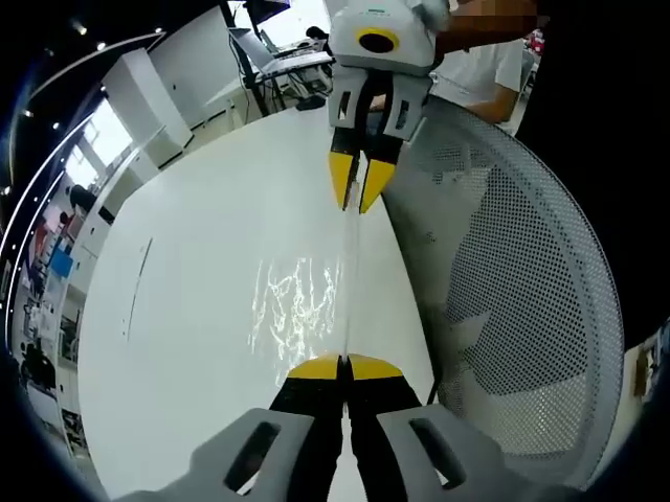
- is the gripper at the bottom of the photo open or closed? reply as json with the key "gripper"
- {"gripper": "closed"}
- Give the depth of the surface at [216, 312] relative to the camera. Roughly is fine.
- The depth is 29 centimetres.
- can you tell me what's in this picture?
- a fisheye view of a white tabletop where two yellow-tipped grippers hold a thin, see-through strip between them, with a grey mesh bin beside the table and an office-like room behind.
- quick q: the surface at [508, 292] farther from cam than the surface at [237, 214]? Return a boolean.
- False
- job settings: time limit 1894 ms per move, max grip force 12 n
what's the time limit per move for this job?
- the time limit is 1894 ms per move.
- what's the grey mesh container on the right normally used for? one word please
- trash
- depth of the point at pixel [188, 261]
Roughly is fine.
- About 35 centimetres from the camera.
